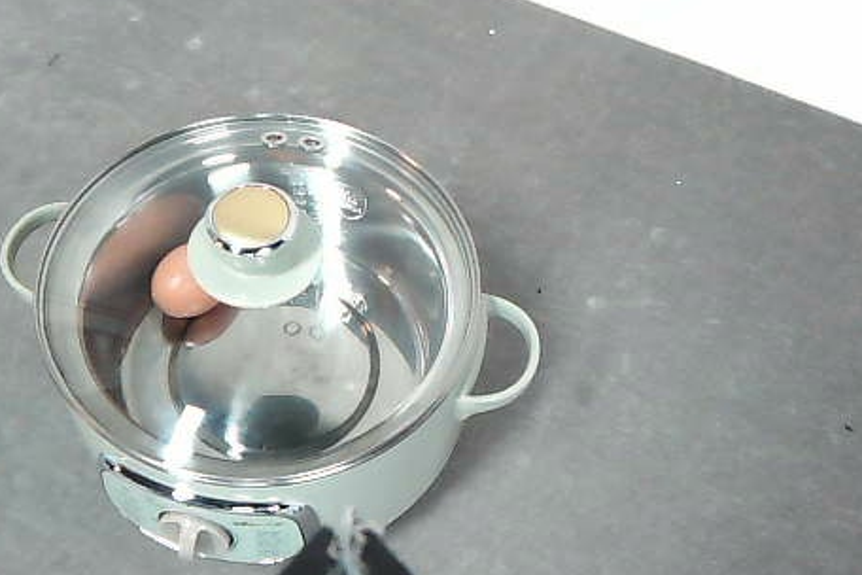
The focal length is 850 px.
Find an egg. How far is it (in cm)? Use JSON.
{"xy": [180, 297], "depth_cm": 52.2}
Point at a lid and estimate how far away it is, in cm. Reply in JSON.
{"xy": [293, 384], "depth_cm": 56.0}
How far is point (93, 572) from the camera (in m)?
0.522
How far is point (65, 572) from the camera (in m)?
0.521
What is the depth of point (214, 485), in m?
0.412
